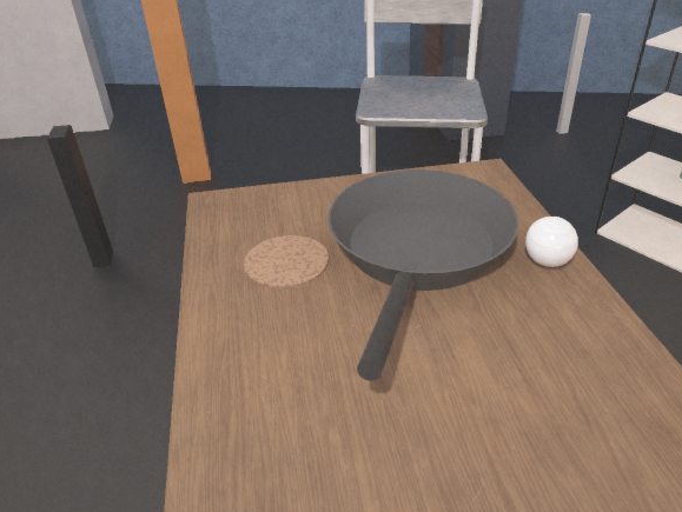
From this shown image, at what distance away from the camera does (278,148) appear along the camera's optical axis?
2.755 metres

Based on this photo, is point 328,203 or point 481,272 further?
point 328,203

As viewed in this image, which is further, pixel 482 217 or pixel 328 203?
pixel 328 203

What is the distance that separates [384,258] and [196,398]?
280 mm

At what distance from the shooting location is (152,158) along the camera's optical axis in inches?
106.96

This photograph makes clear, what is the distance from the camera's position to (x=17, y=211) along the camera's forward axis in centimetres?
238.3

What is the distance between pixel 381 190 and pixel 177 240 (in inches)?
59.34

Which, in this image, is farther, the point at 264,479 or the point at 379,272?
the point at 379,272

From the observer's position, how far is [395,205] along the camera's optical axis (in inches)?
32.37

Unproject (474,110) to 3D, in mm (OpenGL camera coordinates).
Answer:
(450, 495, -1913)

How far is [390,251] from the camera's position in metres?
0.735

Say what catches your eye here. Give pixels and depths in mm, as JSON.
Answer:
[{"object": "coaster", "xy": [286, 261], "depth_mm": 727}, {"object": "pan", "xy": [418, 239], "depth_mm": 753}, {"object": "ball", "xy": [551, 241], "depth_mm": 662}]

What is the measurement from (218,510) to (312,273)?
29.9cm

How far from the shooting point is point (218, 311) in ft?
2.184

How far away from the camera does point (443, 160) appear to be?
8.546 feet

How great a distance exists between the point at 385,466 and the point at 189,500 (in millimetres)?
161

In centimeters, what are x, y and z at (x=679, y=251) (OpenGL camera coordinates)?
(120.7, 1.6, -197.2)

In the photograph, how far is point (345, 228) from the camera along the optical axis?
2.490 feet
